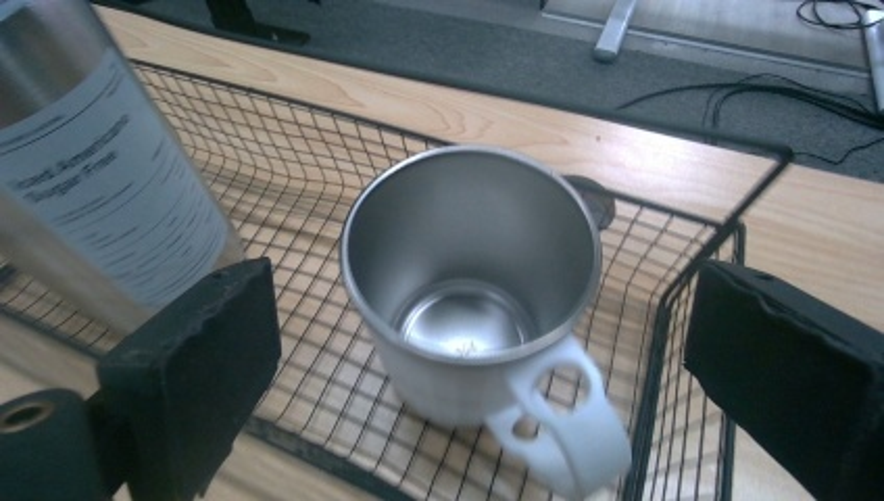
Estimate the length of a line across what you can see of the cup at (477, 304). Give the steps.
True size ~ 11.9 cm
Endpoints: (455, 148), (497, 439)
Size in the image = sqrt((497 - 455)**2 + (439 - 148)**2) = 294 px
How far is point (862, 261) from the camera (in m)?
0.258
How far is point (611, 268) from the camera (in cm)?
26.1
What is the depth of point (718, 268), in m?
0.079
